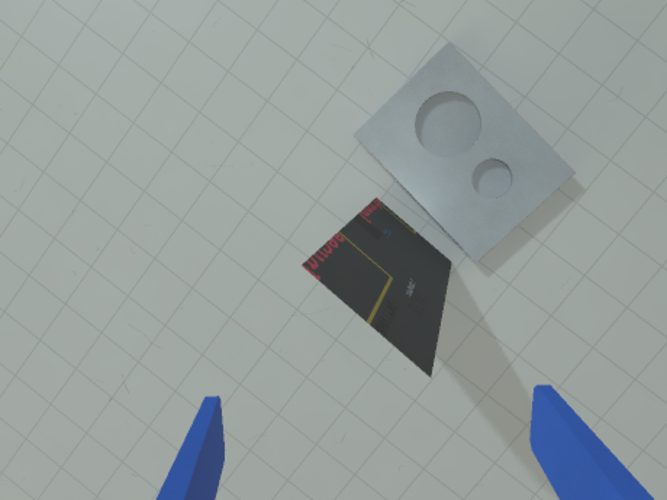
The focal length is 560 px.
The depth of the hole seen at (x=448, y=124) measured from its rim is 5 millimeters.
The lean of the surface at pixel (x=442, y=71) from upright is 90°.
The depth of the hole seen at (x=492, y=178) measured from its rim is 5 millimeters.
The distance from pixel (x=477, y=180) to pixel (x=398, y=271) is 86 millimeters.
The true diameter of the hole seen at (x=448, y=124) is 32 millimeters.
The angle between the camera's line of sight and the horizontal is 82°.
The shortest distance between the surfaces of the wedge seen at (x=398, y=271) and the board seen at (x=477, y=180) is 8 millimeters.
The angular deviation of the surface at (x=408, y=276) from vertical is 13°.
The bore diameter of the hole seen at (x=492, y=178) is 20 millimeters.
